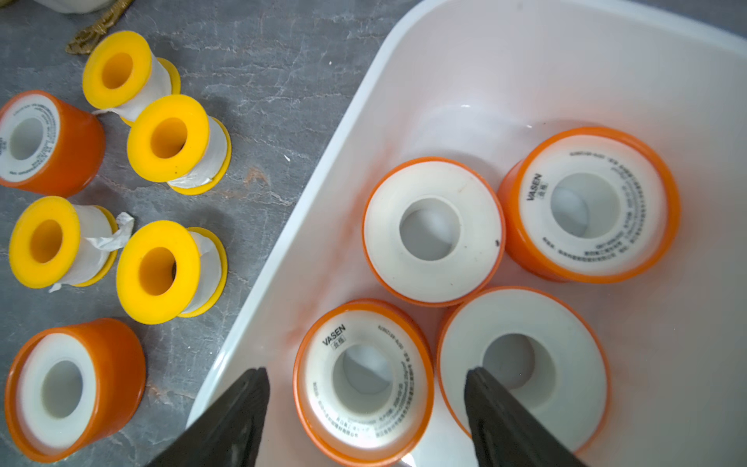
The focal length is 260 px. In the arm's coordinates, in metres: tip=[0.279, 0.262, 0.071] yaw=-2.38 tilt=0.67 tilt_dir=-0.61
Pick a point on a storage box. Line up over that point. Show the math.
Storage box: at (307, 226)
Spot straight below the gripper: (378, 356)
Offset right in the picture ~ -0.024 m
Offset up in the picture ~ 0.055 m
Picture right, in the arm's axes = (cos(yaw), sin(yaw)) = (cos(-2.38), sin(-2.38)) = (-0.724, -0.690)
Picture up, in the arm's axes = (-sin(yaw), cos(yaw)) = (0.690, -0.724)
Move = offset right * picture right + offset up * picture up = -0.024 * (-0.724, -0.690) + 0.055 * (0.690, -0.724) = (0.055, -0.023) m
New position = tip + move = (0.279, 0.262) + (0.055, -0.023) = (0.334, 0.239) m
Distance to move = sqrt(0.055**2 + (-0.023)**2) = 0.060 m
Already lined up (within 0.02 m)? 0.060 >= 0.02, so no
